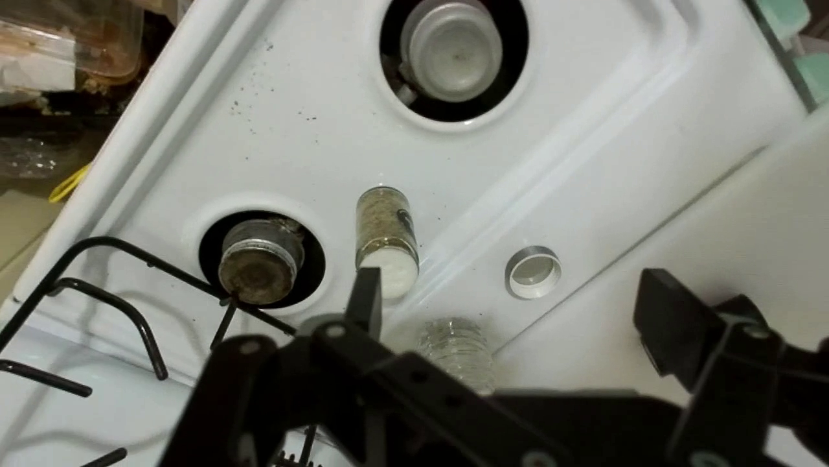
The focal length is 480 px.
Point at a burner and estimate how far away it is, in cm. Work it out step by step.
Location: (259, 272)
Opposite edges: (261, 218), (261, 305)
Size in the image = 305 - 218 = 87 px
Physical size ≈ 7.3 cm
Depth = focal length * physical size / size in the image = 480 * 7.3 / 87 = 40.3 cm
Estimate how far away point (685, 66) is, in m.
0.322
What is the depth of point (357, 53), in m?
0.315
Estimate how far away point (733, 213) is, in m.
0.373
